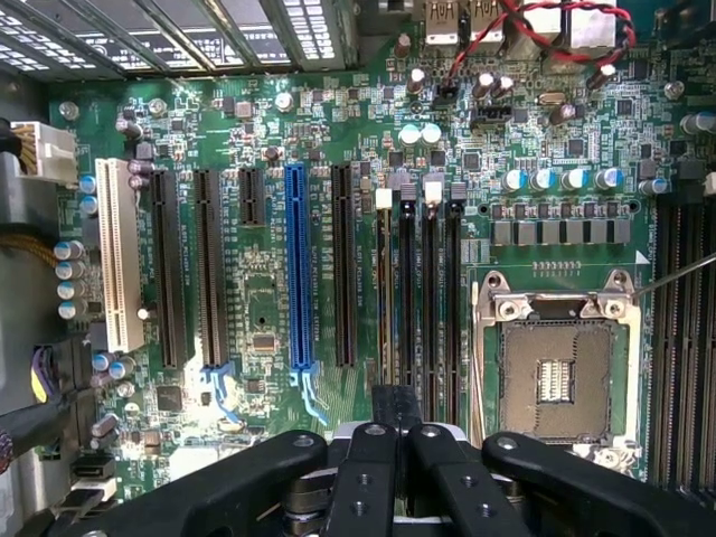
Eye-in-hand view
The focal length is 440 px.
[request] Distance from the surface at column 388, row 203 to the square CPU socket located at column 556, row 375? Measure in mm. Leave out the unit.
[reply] 110
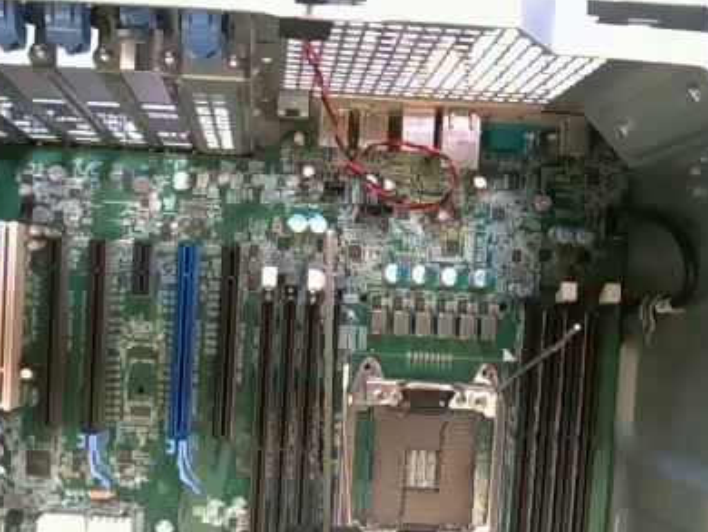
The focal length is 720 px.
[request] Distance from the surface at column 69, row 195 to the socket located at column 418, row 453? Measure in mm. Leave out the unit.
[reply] 203
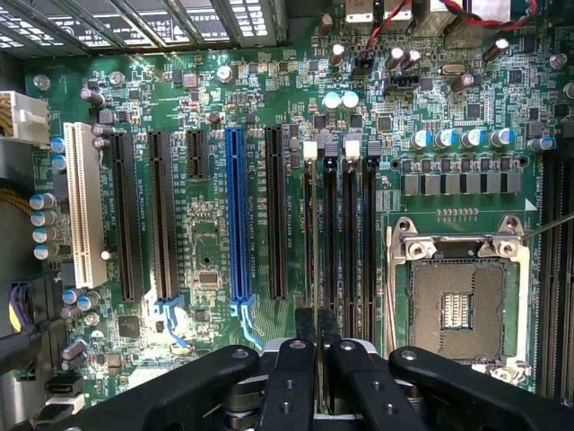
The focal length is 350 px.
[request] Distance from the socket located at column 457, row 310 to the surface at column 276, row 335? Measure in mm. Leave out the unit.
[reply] 99
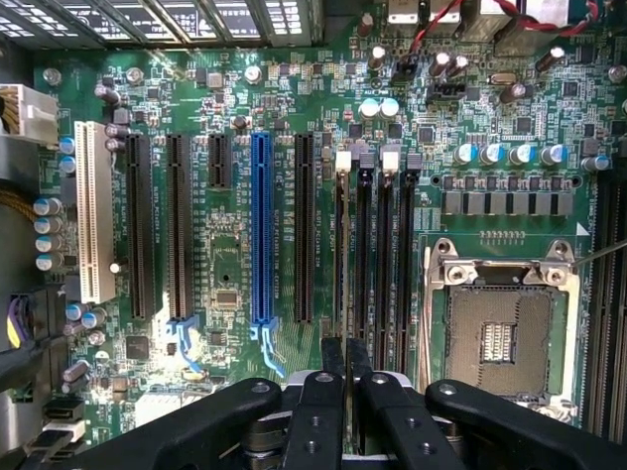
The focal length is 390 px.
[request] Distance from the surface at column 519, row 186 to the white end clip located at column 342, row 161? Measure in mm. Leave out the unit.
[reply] 87
